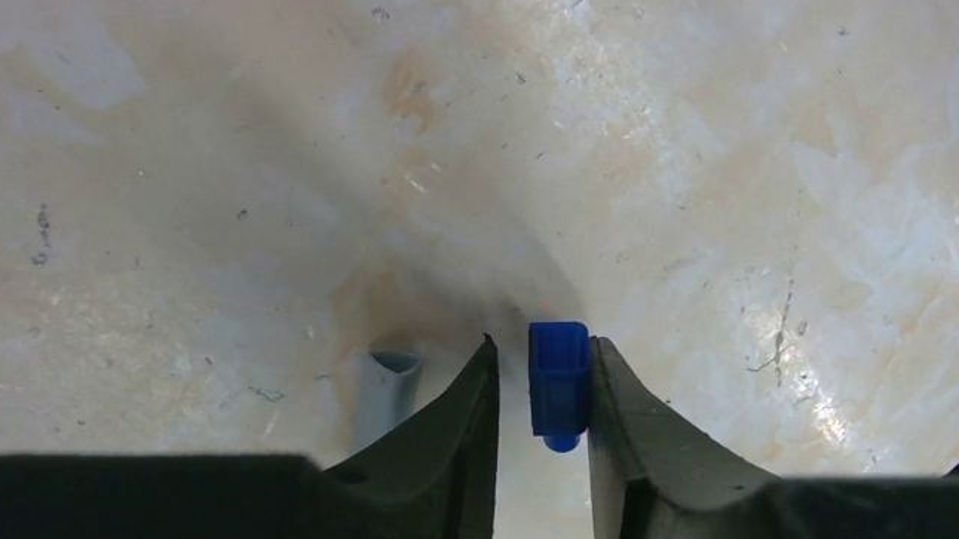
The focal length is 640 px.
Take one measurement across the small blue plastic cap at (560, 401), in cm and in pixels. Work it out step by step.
Real size ≈ 3.0 cm
Opposite edges: (560, 321), (560, 452)
Apparent size = 452 - 321 = 131 px
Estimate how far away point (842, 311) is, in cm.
18.3
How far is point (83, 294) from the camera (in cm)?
12.3
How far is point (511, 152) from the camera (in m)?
0.140
